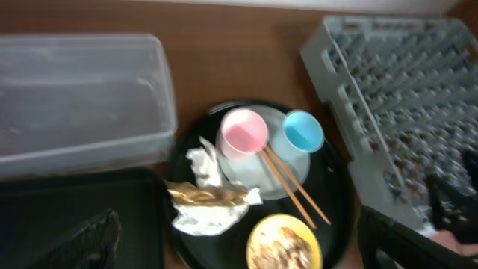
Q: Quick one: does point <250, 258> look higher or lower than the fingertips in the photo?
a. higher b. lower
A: b. lower
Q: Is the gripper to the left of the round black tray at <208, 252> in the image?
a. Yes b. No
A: b. No
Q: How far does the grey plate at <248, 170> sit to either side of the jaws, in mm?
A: right: 17 millimeters
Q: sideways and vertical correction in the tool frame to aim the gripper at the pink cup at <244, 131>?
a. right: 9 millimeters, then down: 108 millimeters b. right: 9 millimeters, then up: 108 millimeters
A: a. right: 9 millimeters, then down: 108 millimeters
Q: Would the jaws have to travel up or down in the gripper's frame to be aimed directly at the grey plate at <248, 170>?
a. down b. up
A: a. down
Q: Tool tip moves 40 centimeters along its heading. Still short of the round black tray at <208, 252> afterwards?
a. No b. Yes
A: a. No
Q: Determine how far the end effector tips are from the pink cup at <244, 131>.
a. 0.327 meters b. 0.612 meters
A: a. 0.327 meters
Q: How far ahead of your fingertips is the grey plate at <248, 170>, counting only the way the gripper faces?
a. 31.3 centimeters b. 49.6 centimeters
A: a. 31.3 centimeters
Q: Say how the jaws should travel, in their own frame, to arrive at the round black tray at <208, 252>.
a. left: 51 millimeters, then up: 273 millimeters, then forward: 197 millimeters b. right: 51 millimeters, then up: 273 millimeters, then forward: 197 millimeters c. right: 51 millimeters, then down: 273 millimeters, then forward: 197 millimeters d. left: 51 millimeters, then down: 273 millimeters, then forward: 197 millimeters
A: d. left: 51 millimeters, then down: 273 millimeters, then forward: 197 millimeters
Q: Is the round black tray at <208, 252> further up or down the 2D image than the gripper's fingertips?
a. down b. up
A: a. down
